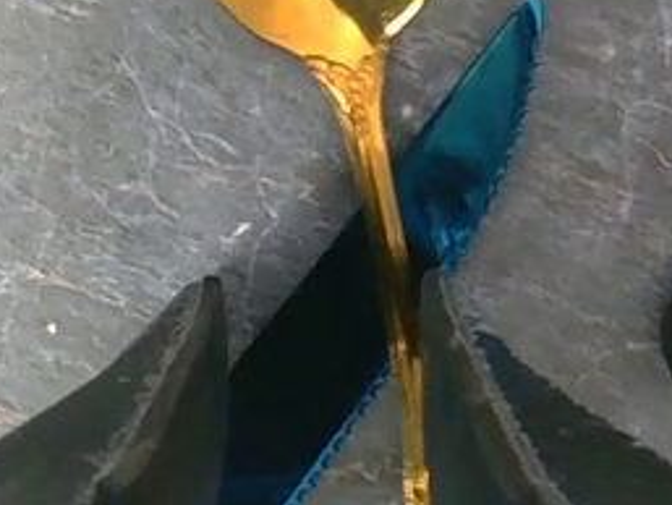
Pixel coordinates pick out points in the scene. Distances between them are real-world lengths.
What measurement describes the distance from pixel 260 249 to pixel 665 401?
0.063m

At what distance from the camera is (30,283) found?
15.4cm

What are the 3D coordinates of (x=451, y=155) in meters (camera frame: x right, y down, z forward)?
(0.015, -0.013, 0.151)

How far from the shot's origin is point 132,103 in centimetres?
14.9

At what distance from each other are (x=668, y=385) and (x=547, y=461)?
8.2 cm

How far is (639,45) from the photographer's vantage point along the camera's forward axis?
0.152m

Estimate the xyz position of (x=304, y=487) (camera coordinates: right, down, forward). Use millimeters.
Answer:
(-4, 33, 162)

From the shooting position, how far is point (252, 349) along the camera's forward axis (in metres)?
0.157

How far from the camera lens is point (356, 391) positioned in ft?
0.522

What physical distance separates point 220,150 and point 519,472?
7.6 cm

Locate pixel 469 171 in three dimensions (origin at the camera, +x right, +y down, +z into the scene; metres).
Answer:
(0.018, -0.011, 0.152)

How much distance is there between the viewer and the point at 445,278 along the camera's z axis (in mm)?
146

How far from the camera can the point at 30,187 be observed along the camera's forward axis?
150mm

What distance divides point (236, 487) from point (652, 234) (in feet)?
0.224

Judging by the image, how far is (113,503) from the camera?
0.279ft

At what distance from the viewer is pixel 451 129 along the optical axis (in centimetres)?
15.0
